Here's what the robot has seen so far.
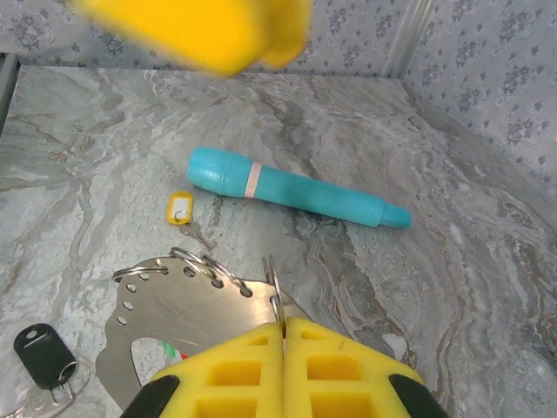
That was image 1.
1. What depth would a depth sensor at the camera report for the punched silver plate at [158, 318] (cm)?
10.8 centimeters.
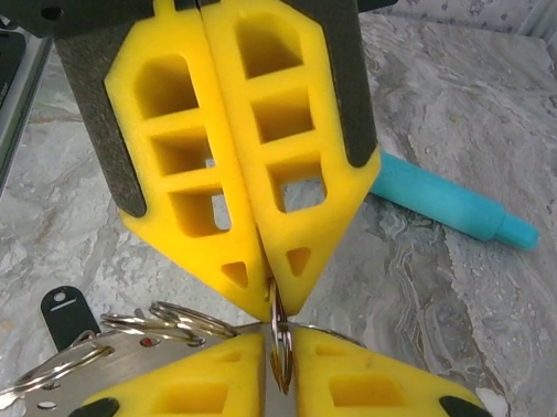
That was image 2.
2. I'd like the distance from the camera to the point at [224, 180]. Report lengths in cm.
8.1 centimeters.
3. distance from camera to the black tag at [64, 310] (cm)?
23.4 centimeters.
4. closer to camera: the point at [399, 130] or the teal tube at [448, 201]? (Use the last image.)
The teal tube at [448, 201].
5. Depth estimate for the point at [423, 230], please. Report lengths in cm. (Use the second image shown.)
33.9 centimeters.
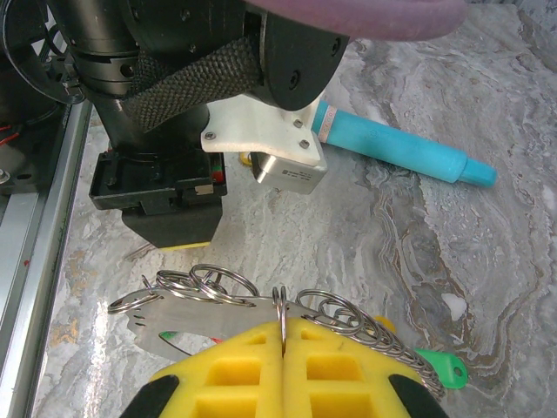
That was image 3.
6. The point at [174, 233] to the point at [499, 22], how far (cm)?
66.4 centimeters.
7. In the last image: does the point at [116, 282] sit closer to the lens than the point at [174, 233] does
Nope.
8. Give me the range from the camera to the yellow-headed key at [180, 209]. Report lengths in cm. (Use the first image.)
32.1 centimeters.
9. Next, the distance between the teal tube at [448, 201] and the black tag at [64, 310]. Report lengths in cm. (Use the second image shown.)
26.9 centimeters.
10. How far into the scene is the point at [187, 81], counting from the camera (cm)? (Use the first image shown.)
54.2 centimeters.
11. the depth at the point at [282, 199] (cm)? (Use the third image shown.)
30.7 centimeters.
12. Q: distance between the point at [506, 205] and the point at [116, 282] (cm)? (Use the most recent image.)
35.4 centimeters.
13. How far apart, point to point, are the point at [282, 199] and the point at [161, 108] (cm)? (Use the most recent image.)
19.8 centimeters.
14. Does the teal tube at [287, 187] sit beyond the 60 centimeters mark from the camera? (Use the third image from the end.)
Nope.
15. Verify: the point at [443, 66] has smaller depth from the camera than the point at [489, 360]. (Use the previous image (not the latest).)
Nope.
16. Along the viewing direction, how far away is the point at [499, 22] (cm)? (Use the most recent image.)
57.7 centimeters.
